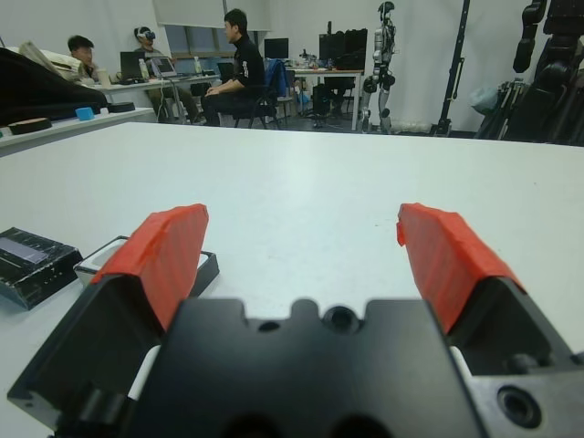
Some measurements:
How much distance separates the camera from the point at (165, 156)?
A: 49.4 centimeters
B: 105.3 centimeters
C: 72.1 centimeters
A
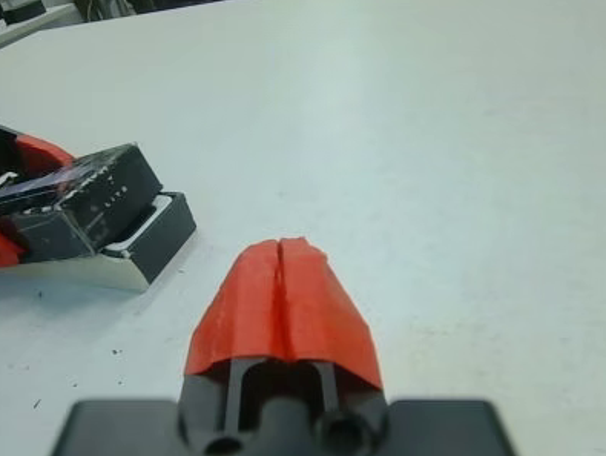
How much distance separates the camera from the point at (157, 195)?
A: 12.4 centimeters
B: 21.6 centimeters
B
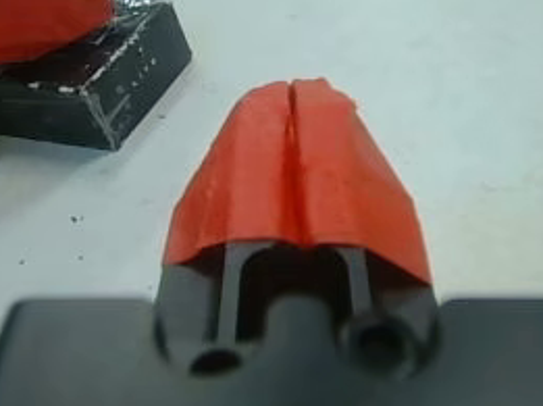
How much distance separates the camera from the point at (40, 173)?
A: 34.5 centimeters
B: 20.3 centimeters
B
